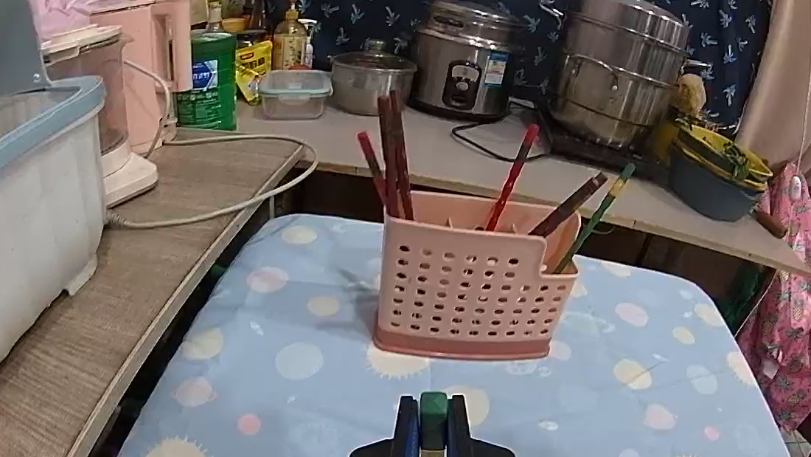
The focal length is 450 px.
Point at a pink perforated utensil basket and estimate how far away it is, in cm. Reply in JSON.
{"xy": [461, 292], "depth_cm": 40.2}
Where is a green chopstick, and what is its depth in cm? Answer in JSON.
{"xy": [624, 176], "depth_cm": 40.8}
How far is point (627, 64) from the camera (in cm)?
74.1
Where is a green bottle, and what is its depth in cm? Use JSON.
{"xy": [207, 105], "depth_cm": 66.5}
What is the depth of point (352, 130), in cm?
81.3
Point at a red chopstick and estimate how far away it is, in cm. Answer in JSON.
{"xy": [375, 165], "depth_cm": 32.8}
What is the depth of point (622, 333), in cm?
51.3
